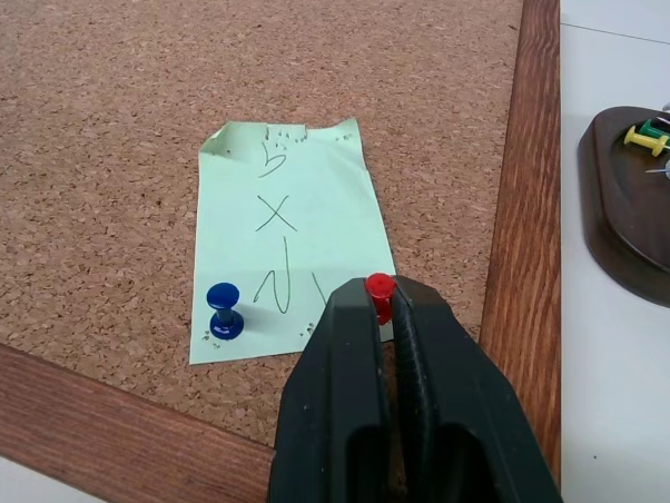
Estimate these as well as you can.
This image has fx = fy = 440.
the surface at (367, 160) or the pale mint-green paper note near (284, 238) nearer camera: The pale mint-green paper note near (284, 238).
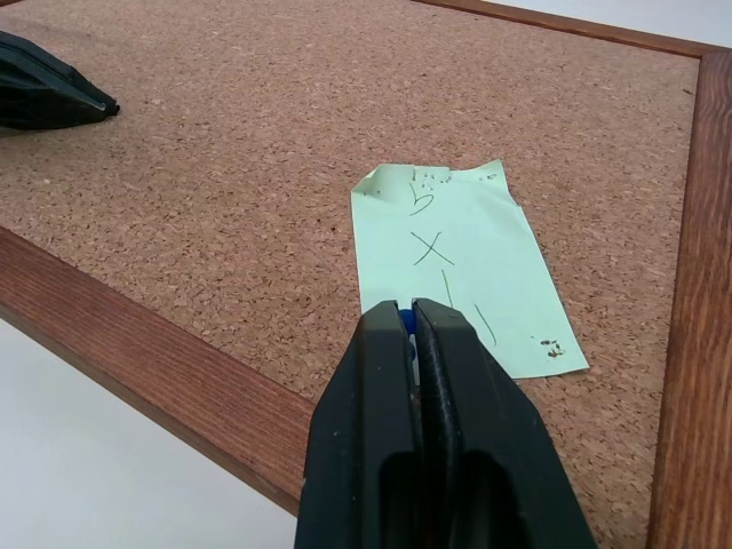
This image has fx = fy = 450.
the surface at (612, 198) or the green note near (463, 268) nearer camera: The green note near (463, 268).
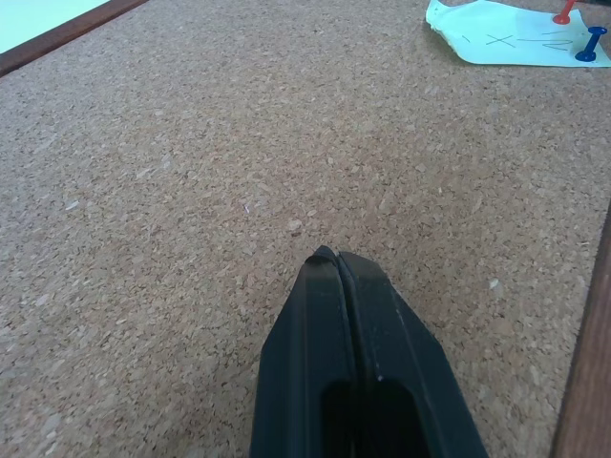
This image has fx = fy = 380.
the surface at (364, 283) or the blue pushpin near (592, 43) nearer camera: The surface at (364, 283).
